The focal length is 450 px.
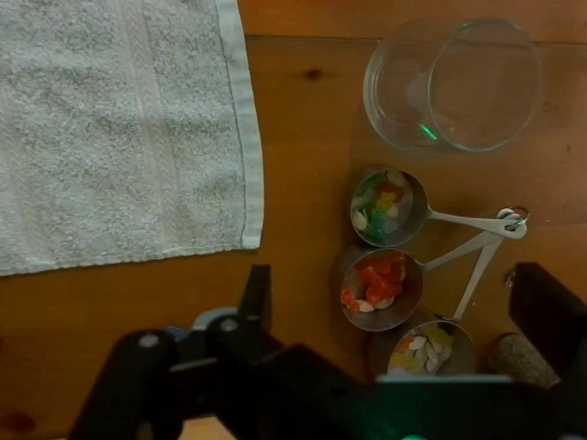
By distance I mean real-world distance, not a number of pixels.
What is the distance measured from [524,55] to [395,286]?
0.697 ft

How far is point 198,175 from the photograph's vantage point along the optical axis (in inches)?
13.20

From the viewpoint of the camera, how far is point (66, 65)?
0.30 m

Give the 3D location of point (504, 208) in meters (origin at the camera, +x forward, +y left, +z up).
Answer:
(0.384, -0.184, 0.010)

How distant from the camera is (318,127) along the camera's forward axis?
350 millimetres

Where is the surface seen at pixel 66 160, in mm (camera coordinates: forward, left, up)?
(317, 157, 41)

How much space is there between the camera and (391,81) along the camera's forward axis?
13.70 inches

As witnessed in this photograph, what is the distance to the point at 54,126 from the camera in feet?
1.02

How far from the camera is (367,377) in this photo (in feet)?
1.35

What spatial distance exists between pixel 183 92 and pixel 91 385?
9.61 inches

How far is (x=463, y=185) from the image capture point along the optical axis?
0.38 metres

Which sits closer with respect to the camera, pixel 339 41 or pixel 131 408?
pixel 131 408

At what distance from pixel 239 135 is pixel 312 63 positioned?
0.08 meters

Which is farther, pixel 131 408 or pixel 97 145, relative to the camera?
pixel 97 145

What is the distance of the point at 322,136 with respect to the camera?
0.35 metres

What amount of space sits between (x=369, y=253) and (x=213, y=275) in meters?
0.13

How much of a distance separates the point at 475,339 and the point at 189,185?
0.31 m

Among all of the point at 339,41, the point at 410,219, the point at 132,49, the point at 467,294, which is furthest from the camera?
the point at 467,294

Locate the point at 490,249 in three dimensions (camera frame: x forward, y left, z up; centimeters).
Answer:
(39.2, -17.5, -2.6)

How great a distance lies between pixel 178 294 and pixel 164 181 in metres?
0.09

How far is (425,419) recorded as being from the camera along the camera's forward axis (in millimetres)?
75

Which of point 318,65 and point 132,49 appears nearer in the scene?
point 132,49

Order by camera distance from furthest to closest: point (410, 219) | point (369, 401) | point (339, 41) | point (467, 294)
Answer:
point (467, 294) → point (410, 219) → point (339, 41) → point (369, 401)
